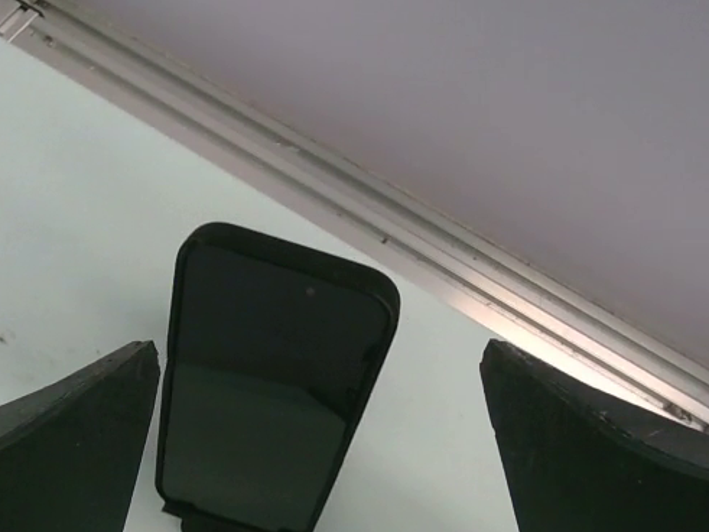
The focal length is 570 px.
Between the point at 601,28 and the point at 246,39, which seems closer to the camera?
the point at 601,28

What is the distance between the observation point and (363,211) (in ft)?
1.330

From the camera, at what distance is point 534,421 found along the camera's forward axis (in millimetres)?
116

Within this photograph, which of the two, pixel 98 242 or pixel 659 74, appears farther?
pixel 98 242

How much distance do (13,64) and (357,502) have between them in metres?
0.388

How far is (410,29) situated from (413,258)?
0.151 metres

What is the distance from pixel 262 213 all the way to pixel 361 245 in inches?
2.78

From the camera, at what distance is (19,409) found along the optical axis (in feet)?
0.312

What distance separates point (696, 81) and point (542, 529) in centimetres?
21.6

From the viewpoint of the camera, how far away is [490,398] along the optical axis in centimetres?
14.7

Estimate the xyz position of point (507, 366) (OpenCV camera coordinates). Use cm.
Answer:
(3.6, 2.4, 13.4)

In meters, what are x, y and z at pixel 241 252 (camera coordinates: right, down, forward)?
(-0.035, -0.004, 0.172)

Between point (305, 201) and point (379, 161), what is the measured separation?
0.065 meters

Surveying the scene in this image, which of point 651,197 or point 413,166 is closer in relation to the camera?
point 651,197

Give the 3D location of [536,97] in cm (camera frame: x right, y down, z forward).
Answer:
(9.3, -8.6, 29.9)

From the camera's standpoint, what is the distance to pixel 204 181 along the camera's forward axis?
1.255 ft

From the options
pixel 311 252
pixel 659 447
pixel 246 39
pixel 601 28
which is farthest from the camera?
pixel 246 39

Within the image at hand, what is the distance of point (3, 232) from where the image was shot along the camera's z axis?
0.356 metres

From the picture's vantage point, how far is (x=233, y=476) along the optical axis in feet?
0.783

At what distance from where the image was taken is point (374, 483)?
0.322 meters

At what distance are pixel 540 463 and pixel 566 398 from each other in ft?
0.057

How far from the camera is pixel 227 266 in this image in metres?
0.175

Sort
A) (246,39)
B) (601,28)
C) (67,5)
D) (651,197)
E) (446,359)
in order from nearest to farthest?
(601,28), (651,197), (446,359), (246,39), (67,5)
